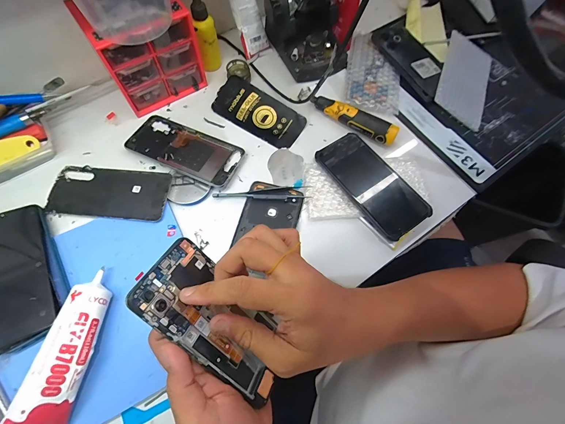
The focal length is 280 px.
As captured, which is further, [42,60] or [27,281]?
[42,60]

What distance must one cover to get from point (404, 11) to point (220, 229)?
0.591m

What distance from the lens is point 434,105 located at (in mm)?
463

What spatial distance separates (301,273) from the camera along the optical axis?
23.0cm

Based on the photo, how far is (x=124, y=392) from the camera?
302mm

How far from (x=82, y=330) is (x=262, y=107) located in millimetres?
372

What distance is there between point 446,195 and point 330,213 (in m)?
0.174

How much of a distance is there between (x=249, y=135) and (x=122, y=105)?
203mm

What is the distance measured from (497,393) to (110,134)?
0.545 metres

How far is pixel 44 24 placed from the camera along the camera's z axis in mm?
404

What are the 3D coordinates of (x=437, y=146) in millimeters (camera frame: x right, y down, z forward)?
(245, -104, 450)

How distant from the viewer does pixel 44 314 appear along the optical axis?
0.308m

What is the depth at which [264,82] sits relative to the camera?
48.5 centimetres

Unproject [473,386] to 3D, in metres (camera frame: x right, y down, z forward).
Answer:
(0.170, 0.155, 0.254)

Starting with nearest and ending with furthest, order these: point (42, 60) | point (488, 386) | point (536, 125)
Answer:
point (488, 386) → point (42, 60) → point (536, 125)

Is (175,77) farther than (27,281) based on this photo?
Yes

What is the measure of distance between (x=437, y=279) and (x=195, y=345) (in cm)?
25.7

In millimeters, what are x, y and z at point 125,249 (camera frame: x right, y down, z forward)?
(-196, 46, 356)

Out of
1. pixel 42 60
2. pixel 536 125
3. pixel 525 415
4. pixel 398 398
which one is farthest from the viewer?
pixel 536 125

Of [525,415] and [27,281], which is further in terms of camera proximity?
[27,281]

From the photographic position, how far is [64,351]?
0.902ft

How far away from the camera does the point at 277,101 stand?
0.456 meters

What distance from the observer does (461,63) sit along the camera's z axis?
523 millimetres
